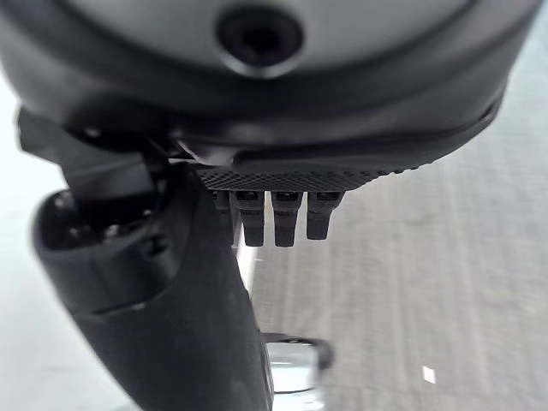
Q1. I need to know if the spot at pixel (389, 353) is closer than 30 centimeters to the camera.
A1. Nope

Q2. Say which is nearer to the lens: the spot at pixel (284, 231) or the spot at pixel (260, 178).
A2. Comparing the spot at pixel (284, 231) with the spot at pixel (260, 178), the nearer to the camera is the spot at pixel (260, 178).

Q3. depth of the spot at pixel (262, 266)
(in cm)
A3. Along the camera's viewing axis, the spot at pixel (262, 266) is 65.9 centimeters out.

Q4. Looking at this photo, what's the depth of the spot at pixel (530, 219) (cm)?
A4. From the lens, the spot at pixel (530, 219) is about 55.6 centimeters away.

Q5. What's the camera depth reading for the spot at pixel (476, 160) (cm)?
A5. The spot at pixel (476, 160) sits 62.8 centimeters from the camera.

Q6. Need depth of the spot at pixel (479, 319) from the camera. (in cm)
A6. The distance between the lens and the spot at pixel (479, 319) is 51.5 centimeters.

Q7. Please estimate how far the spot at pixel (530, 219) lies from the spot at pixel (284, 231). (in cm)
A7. The estimated distance from the spot at pixel (284, 231) to the spot at pixel (530, 219) is 67.9 centimeters.

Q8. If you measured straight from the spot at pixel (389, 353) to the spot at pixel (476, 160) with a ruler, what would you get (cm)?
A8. Straight-line distance, the spot at pixel (389, 353) to the spot at pixel (476, 160): 50.1 centimeters.

